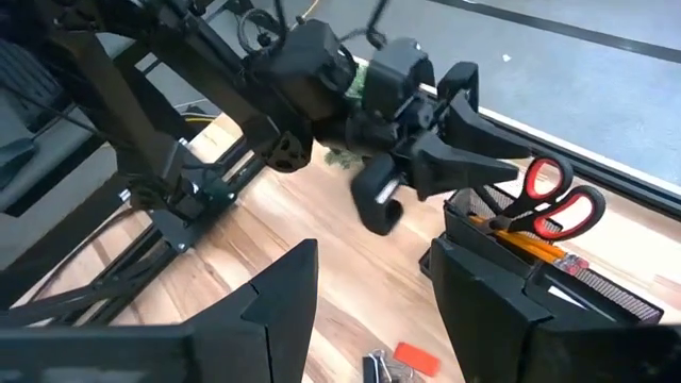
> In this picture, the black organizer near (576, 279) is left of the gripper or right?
Right
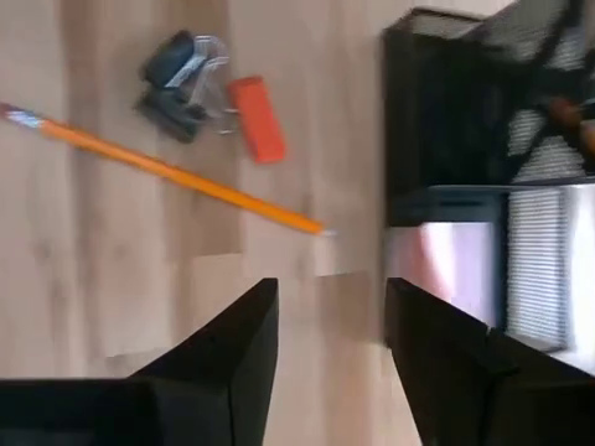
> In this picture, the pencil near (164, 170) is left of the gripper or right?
Left
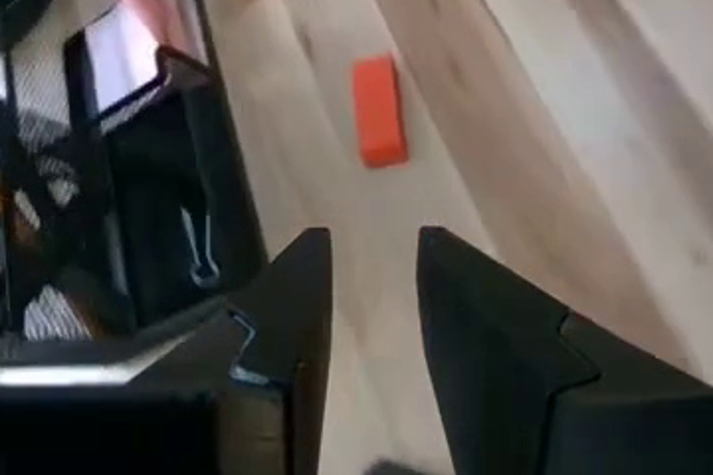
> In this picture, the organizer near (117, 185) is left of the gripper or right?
Left
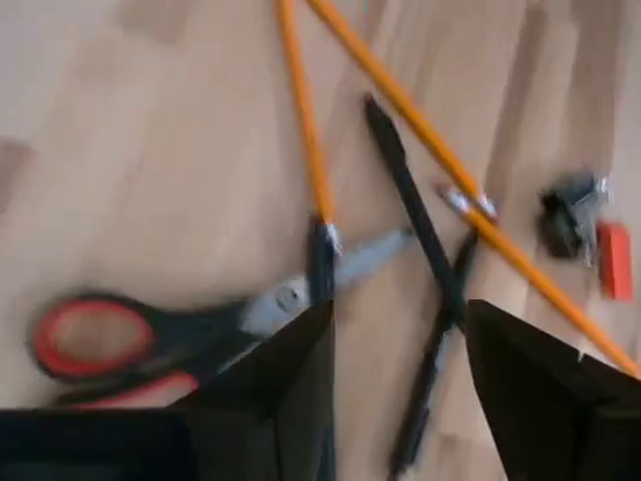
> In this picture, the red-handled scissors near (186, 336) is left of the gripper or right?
Left
